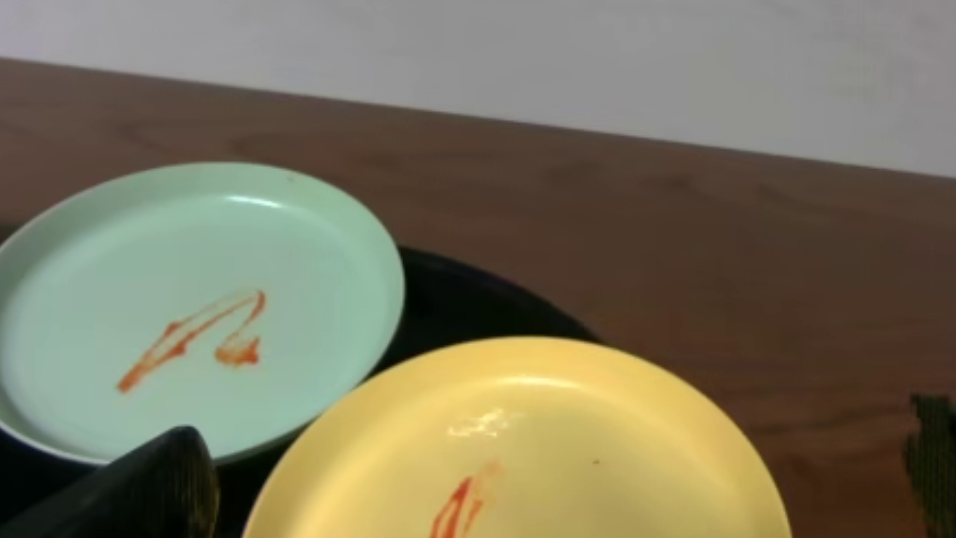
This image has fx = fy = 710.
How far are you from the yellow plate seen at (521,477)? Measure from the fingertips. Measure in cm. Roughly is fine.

20 cm

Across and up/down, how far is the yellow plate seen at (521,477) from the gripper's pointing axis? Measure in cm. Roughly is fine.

left 1 cm / down 14 cm

